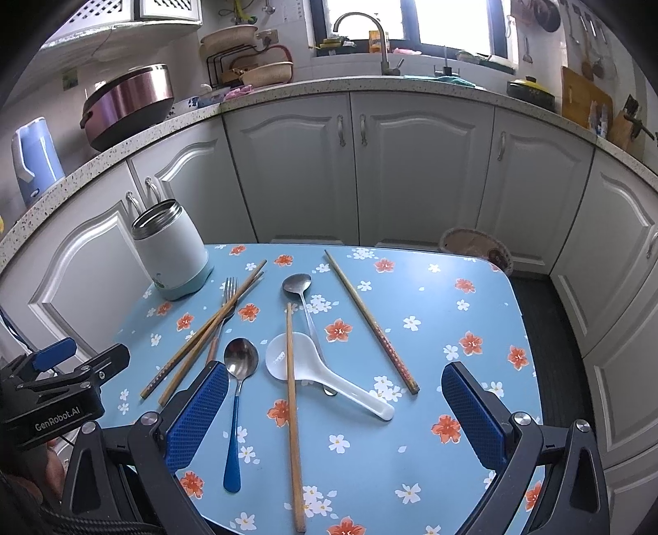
Input: Which one is more in the foreground, the steel fork at <230, 291> or the blue floral table at <473, 329>?
[A] the blue floral table
[B] the steel fork
Output: A
Input: Of the spot at pixel <336, 471> and the spot at pixel <344, 110>, which sits deeper in the scene?
[A] the spot at pixel <336, 471>
[B] the spot at pixel <344, 110>
Output: B
Input: How far does the camera sit from the spot at pixel <292, 87>?
[A] 58.0 cm
[B] 122.4 cm
Output: A
Input: Is the spot at pixel <210, 237> in excess of 200 cm from the lens?
[A] Yes
[B] No
Output: B
Input: The blue floral table at <473, 329> is how far from the steel fork at <230, 291>?
[A] 31.9 cm
[B] 21.9 cm
[C] 46.6 cm
Output: A
